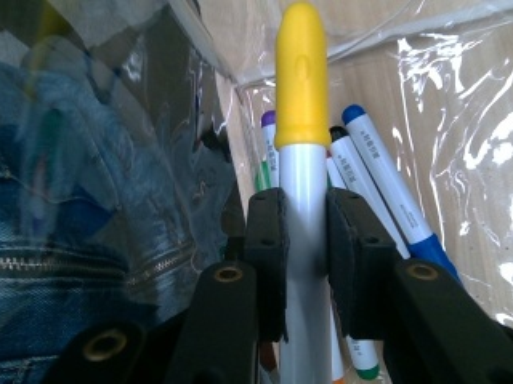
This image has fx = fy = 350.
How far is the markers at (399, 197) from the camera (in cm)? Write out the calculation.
Physical size ~ 1.5 cm
Edge pixels: (387, 204), (410, 192)
Size in pixels = sqrt((410 - 387)**2 + (204 - 192)**2) = 26 px
Distance = focal length * physical size / size in pixels = 350 * 1.5 / 26 = 20.2 cm
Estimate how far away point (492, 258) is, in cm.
20.8
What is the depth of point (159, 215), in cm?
27.0
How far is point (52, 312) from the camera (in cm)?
18.3
